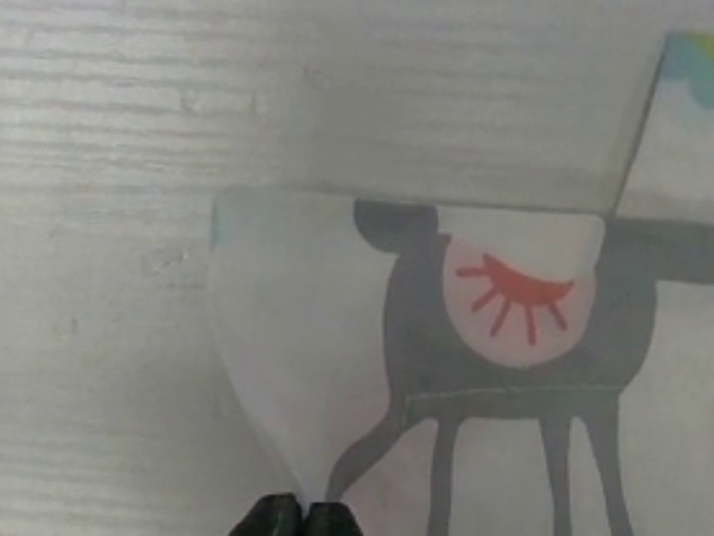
how about point column 34, row 222, is it farther than 300 mm from the camera
Yes or no?
no
how about the cloth at column 612, row 441, is it farther than 320 mm from the camera
Yes or no?
no
how about point column 591, row 516, is it farther than 80 mm from the camera
Yes or no?
yes
how about point column 333, row 488, is it farther than 80 mm from the camera
Yes or no?
yes
how about point column 375, row 418, is it farther than 90 mm from the camera
Yes or no?
yes
how about point column 333, row 240, is it farther than 400 mm from the camera
Yes or no?
no
Tell me how far into the scene point column 106, row 135 sits, measured from the camera.
169 mm
